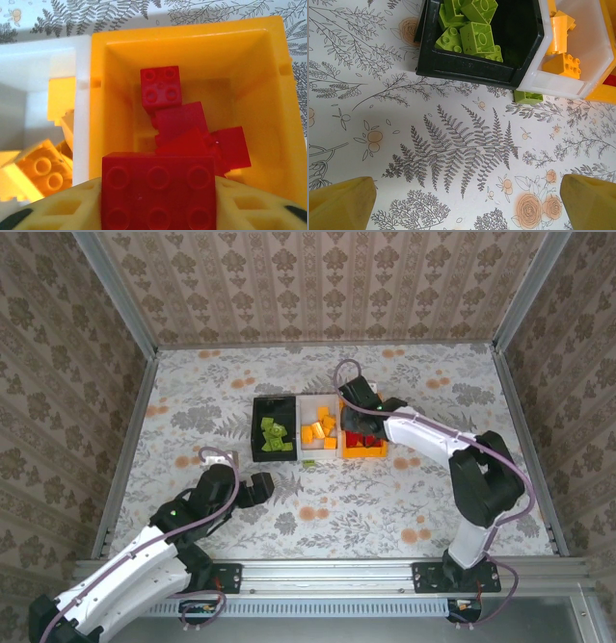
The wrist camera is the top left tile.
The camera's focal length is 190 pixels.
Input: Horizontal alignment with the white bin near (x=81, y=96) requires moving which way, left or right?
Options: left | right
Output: left
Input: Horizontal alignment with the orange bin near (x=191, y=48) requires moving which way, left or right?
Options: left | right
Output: right
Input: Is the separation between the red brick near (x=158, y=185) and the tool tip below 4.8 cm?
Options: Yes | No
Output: Yes
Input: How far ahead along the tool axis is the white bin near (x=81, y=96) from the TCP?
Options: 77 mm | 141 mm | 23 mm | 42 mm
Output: 42 mm
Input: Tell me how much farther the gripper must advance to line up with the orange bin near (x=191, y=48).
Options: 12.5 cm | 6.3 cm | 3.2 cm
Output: 6.3 cm
